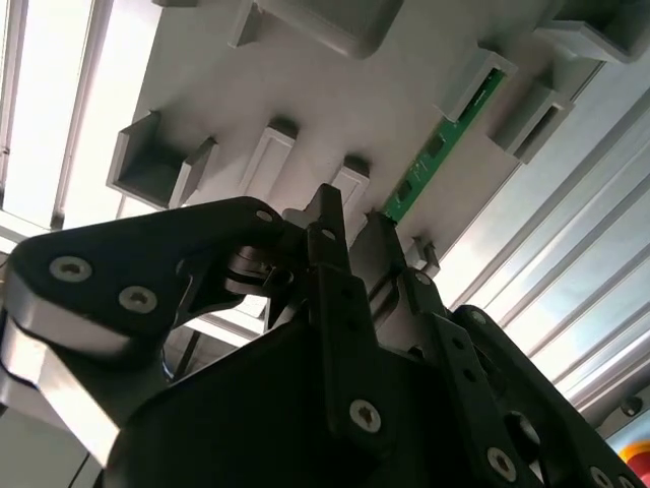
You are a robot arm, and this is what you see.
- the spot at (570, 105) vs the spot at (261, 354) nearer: spot at (261, 354)
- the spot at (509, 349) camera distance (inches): 4.4
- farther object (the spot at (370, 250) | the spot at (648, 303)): spot at (648, 303)
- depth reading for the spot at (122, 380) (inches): 2.7
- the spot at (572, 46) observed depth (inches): 7.4
